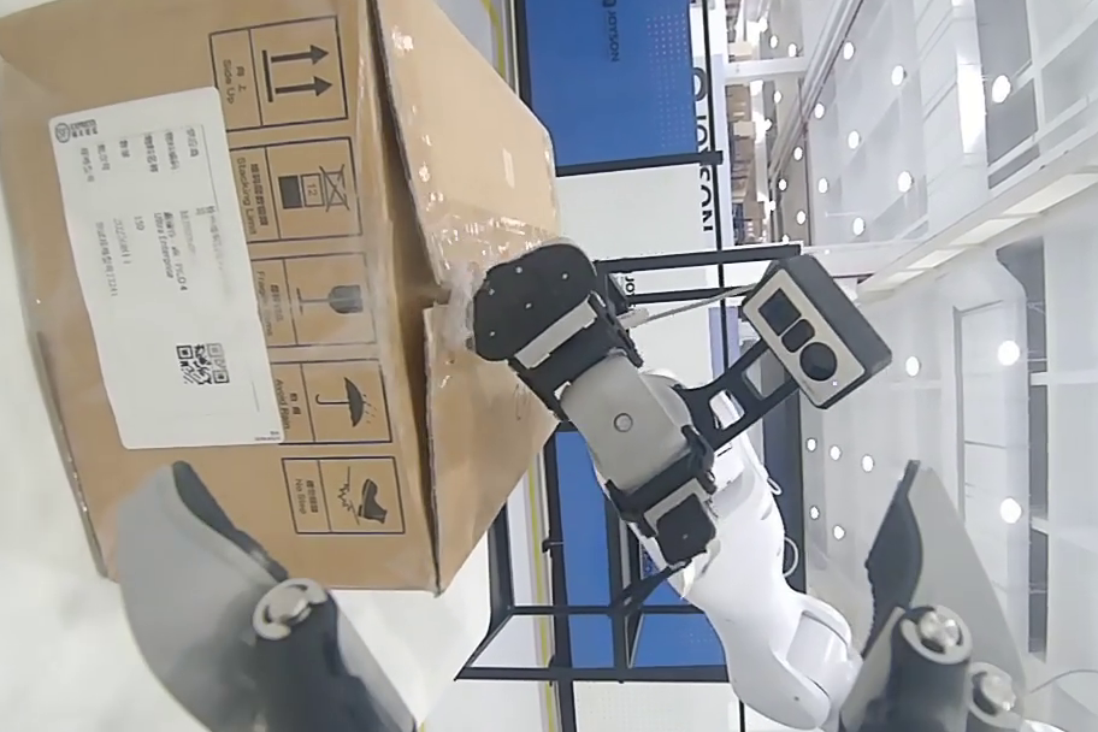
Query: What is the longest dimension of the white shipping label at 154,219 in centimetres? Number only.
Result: 12.7
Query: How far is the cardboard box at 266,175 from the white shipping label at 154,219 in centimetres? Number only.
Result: 4.9
